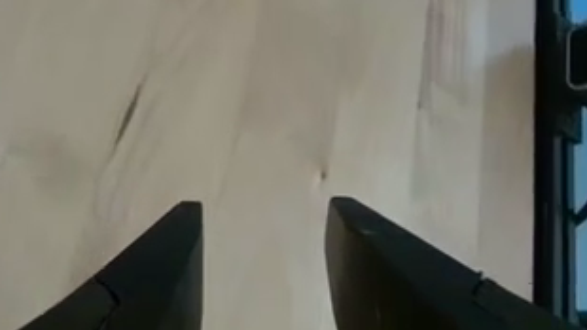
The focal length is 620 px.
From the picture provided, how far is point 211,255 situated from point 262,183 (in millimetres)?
38

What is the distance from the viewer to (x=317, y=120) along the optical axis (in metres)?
0.273

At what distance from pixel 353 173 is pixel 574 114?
0.172m

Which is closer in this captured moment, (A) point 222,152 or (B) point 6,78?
(B) point 6,78

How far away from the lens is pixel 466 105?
0.341 metres

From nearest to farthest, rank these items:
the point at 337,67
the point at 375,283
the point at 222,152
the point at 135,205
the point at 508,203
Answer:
the point at 375,283, the point at 135,205, the point at 222,152, the point at 337,67, the point at 508,203

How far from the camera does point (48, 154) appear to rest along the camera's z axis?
7.68 inches

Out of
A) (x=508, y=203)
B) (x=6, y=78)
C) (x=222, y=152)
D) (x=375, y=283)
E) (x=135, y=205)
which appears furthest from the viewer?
(x=508, y=203)

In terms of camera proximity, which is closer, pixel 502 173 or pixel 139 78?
pixel 139 78

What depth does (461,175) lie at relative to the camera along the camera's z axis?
326mm

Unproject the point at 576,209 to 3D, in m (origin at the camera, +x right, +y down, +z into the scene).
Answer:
(0.157, 0.024, 0.374)

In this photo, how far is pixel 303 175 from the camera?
26.3 centimetres

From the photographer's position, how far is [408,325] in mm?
74

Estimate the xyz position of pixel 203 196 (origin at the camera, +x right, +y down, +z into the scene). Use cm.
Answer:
(-3.4, 1.2, 23.0)

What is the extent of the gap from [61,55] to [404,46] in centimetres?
18.0

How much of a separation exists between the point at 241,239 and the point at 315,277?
0.039 m

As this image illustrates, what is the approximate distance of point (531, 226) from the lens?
355mm

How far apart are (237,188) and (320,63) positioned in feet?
0.251

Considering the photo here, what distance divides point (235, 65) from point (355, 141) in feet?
0.225

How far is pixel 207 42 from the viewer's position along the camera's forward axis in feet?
0.798

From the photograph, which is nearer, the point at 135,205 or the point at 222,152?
the point at 135,205

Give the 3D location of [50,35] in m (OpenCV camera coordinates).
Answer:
(-0.085, -0.045, 0.202)

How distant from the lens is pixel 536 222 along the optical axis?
36.2 centimetres
